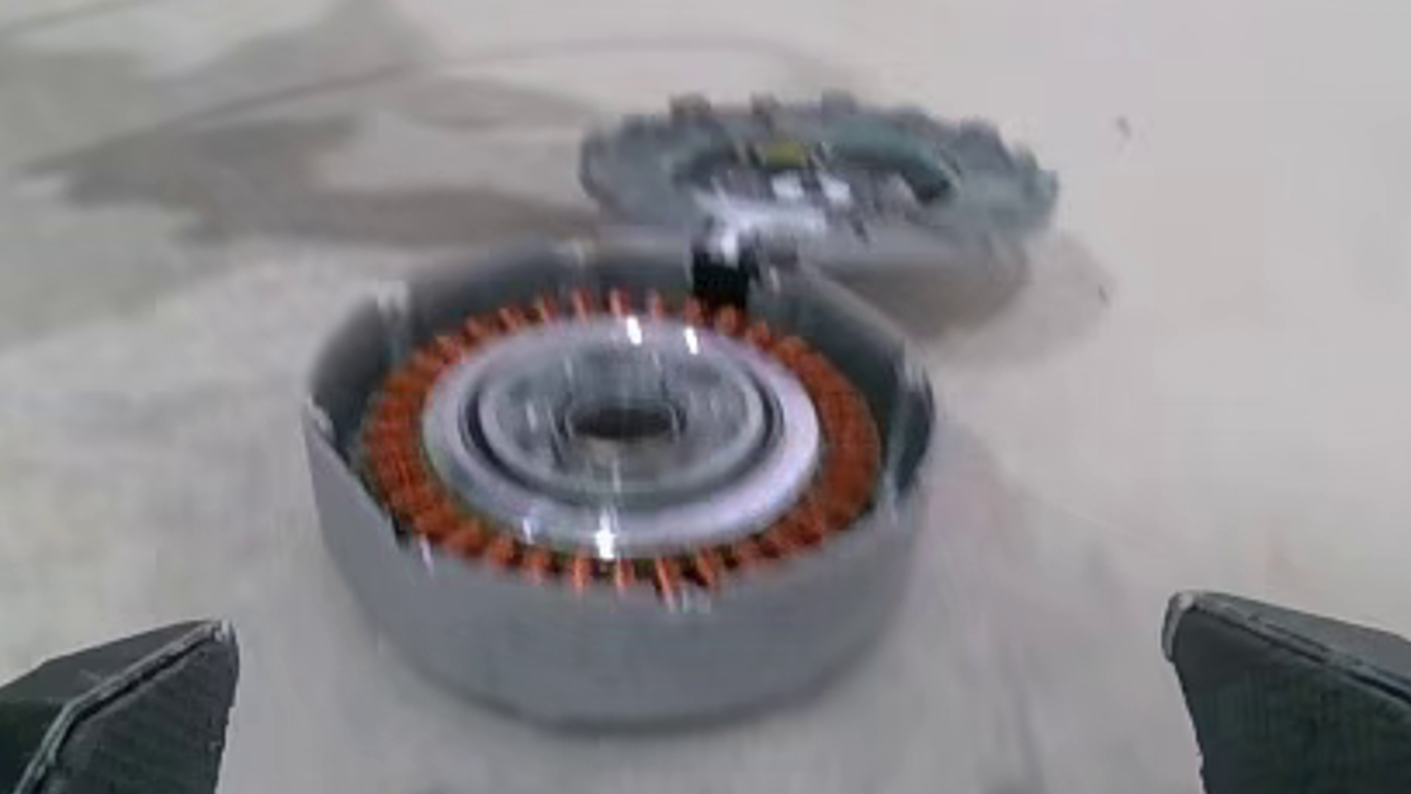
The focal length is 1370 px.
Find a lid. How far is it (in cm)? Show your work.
Position in the image: (833, 178)
Opposite edges: (584, 178), (1052, 178)
Size in the image = 1052 − 584 = 468 px
Actual size ≈ 9.1 cm
Depth = focal length × actual size / size in the image = 1370 × 9.1 / 468 = 26.6 cm
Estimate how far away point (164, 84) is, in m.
0.363
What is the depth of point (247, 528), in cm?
22.5
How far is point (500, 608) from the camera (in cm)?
17.9
